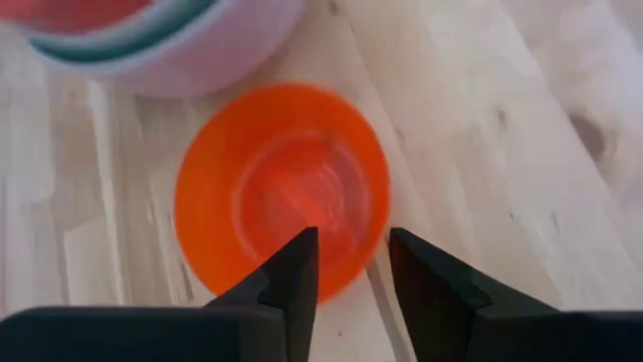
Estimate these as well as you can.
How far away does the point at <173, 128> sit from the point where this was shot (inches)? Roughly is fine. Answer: 10
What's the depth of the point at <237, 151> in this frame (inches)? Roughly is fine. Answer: 8
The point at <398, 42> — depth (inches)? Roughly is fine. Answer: 8
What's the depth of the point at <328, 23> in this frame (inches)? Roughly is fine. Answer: 9
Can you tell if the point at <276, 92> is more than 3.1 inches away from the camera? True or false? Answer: true
